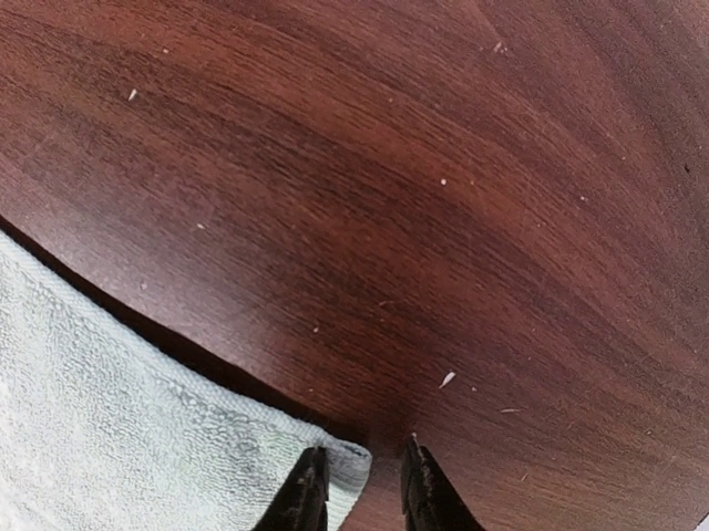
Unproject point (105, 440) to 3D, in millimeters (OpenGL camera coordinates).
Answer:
(-81, -56, -91)

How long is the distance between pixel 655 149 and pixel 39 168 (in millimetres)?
174

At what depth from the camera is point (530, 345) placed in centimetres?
9.1

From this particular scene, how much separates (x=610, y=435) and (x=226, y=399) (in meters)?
0.12

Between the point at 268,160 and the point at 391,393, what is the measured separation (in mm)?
64

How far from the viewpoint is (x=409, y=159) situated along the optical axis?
0.08 metres

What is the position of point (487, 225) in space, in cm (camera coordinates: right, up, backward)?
(3.0, 0.9, -8.4)

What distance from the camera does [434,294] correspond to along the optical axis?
8.7cm

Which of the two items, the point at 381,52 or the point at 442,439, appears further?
the point at 442,439

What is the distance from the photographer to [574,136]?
8.1 centimetres

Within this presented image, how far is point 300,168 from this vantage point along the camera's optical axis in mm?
80

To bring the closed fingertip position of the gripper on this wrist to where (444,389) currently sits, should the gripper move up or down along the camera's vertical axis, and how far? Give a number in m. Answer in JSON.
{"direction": "up", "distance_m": 0.022}

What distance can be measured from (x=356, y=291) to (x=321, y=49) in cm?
5.6

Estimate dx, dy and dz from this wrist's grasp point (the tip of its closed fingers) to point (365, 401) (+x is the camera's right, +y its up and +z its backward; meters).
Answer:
(0.000, 0.019, 0.000)

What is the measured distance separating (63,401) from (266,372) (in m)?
0.07

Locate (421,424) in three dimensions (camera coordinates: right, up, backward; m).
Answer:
(0.017, -0.044, -0.095)

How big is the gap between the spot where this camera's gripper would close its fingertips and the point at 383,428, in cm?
1.1

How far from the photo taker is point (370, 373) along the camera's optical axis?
90mm

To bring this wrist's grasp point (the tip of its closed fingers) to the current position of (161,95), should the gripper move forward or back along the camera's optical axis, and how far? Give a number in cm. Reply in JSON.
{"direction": "back", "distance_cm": 1.8}

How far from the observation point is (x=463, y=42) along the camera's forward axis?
0.07 m

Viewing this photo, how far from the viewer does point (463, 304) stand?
0.288ft

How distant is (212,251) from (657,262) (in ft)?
0.41

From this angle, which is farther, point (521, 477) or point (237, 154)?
point (521, 477)

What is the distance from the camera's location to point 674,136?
0.08 metres
